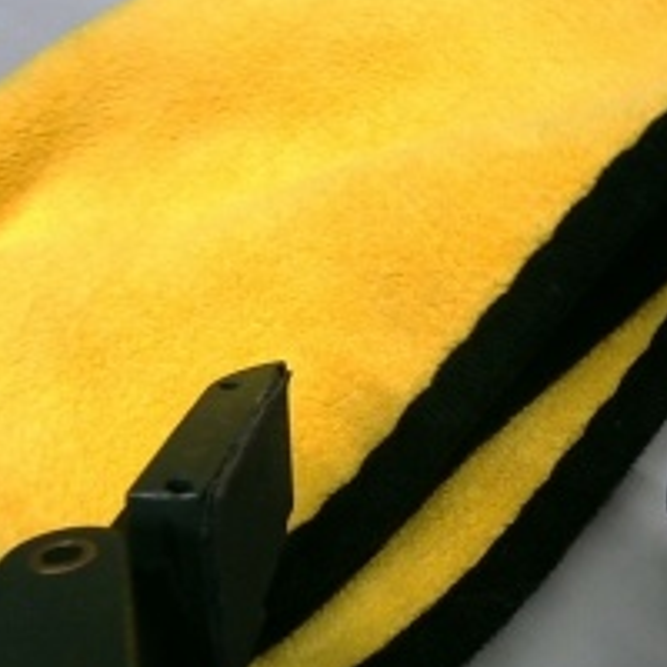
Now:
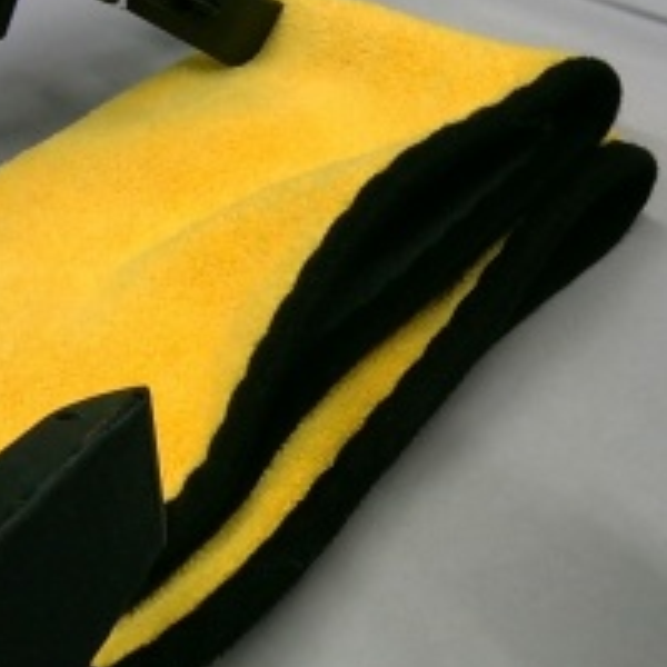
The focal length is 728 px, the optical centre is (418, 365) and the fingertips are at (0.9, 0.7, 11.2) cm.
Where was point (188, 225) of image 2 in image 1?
[320, 164]
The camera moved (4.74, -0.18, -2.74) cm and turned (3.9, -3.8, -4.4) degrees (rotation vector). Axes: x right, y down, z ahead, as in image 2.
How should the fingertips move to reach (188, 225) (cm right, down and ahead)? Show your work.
In image 1: (320, 164)
Lens distortion: small
Without the rotation = (320, 164) rotated by (-3.9, 3.8, 4.4) degrees = (383, 213)
Disparity in x = 383 - 188 = 195 px
Pixels from centre = 383 - 418 = -35 px
Depth = (focal length · move right - pixels from centre · move ahead) / disparity = (728 · 4.74 - (-35) · (-2.74)) / 195 = (3450.72 - 95.9) / 195 = 3354.82 / 195 = 17.2 cm
Right of the camera = (x - centre x) · depth / focal length = (188 - 418) · 17.2 / 728 = -5.4 cm
Down from the camera = (y - centre y) · depth / focal length = (225 - 365) · 17.2 / 728 = -3.3 cm
From the fingertips = (right, down, depth) - fingertips = (-5.4, -3.3, 17.2) - (0.9, 0.7, 11.2) = (-6.3, -4.0, 6.0) cm
If I closed now, would that point be between the fingertips? no
